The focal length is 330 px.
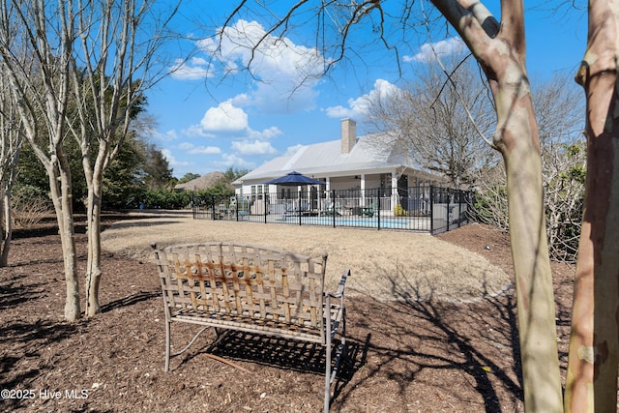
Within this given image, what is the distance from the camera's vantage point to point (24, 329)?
3180 millimetres

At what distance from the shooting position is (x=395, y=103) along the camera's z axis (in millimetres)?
17781

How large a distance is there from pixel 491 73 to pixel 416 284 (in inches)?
182

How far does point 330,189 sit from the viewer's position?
23875mm

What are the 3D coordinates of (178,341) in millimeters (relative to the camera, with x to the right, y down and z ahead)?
(-1294, 1337, 3213)

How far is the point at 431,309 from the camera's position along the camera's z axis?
441cm

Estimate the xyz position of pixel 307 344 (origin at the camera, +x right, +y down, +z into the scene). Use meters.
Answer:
(-0.02, 1.39, 3.28)

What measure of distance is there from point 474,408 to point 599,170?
1894 mm

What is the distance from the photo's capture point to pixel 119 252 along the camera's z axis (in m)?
8.05

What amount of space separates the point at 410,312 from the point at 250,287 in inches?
103

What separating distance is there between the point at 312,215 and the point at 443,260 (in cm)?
1151

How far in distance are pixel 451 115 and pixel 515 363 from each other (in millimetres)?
14695

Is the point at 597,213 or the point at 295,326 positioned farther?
the point at 295,326

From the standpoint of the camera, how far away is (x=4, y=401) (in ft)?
7.23

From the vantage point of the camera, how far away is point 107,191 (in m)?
19.9

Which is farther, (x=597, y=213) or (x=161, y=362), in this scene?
(x=161, y=362)

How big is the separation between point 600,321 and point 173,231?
12.9 m

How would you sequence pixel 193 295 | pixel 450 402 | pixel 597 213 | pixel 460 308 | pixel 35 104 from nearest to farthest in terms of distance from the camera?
pixel 597 213 → pixel 450 402 → pixel 193 295 → pixel 460 308 → pixel 35 104

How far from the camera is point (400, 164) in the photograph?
18.8 m

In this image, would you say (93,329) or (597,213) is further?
(93,329)

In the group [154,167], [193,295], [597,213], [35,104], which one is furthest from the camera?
[154,167]

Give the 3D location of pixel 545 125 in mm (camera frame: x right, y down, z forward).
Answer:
(11016, -3800, 15219)

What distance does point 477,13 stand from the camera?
1466 millimetres
